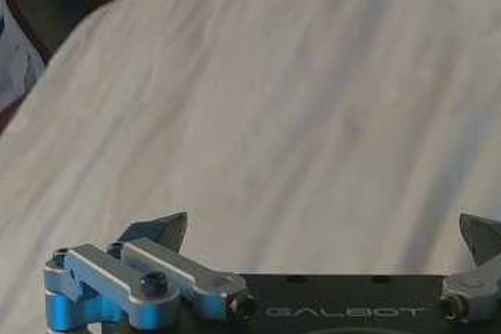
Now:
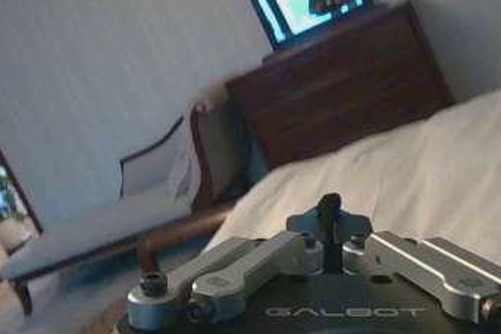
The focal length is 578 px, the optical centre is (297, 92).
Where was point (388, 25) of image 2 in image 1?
out of view
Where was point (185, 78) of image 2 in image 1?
out of view
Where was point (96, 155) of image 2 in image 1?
out of view
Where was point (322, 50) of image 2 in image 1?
out of view
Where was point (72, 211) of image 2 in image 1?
out of view
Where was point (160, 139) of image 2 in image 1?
out of view
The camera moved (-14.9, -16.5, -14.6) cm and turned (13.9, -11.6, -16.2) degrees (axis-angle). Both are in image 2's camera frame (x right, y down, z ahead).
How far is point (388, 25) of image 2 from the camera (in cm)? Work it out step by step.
Match in image 1: out of view, so can't triangulate
Estimated depth ≈ 309.2 cm
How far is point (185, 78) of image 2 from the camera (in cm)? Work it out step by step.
Match in image 1: out of view, so can't triangulate
Estimated depth ≈ 393.5 cm
